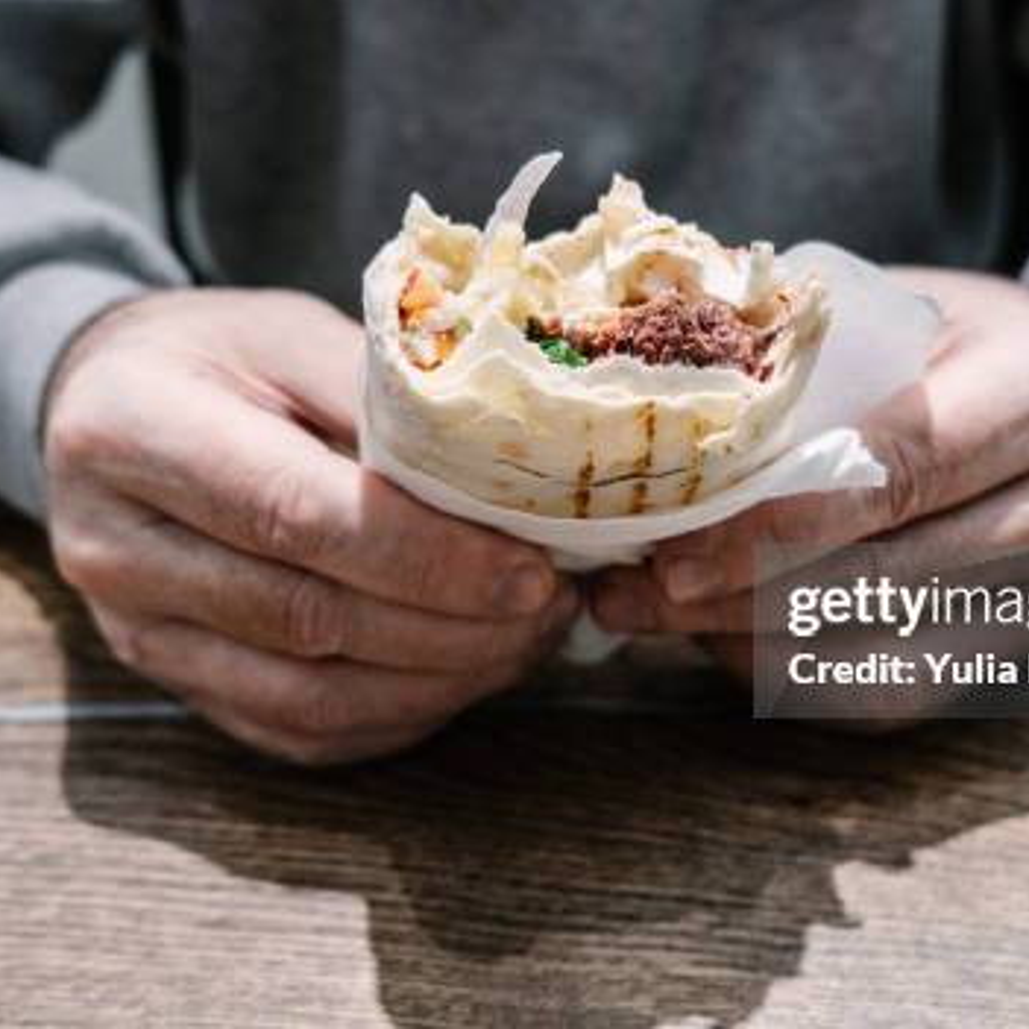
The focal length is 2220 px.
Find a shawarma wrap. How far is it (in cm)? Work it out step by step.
Location: (581, 353)
Edges: (370, 341), (810, 370)
Size in pixels = √((810 - 370)² + (370 - 341)²) = 441 px
Actual size ≈ 8.0 cm
Distance from the camera = focal length × actual size / size in pixels = 2220 × 8.0 / 441 = 40.3 cm
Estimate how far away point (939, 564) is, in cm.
45.2
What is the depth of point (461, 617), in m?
0.435
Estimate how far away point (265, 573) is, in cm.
43.8
